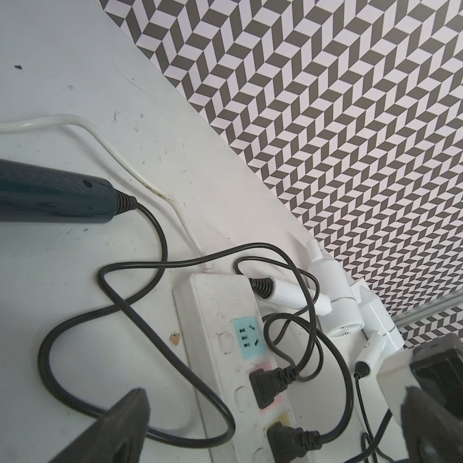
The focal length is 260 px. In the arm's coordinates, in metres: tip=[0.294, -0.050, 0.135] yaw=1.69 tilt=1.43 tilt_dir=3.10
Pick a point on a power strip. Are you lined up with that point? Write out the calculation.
Power strip: at (220, 317)
Spot straight below the gripper: (99, 461)
Error right in the picture ≈ 0.046 m
Error up in the picture ≈ 0.100 m
Picture right, in the arm's axes = (cos(yaw), sin(yaw)) = (cos(1.69), sin(1.69)) = (-0.119, 0.993)
Picture up, in the arm's axes = (-sin(yaw), cos(yaw)) = (-0.993, -0.119)
Move = error right × picture right + error up × picture up = 0.046 × (-0.119, 0.993) + 0.100 × (-0.993, -0.119) = (-0.105, 0.034) m
Target = tip + move = (0.294, -0.050) + (-0.105, 0.034) = (0.189, -0.016) m
Distance to move = √((-0.105)² + 0.034²) = 0.110 m
Lined up (within 0.02 m)? 0.110 ≥ 0.02, so no
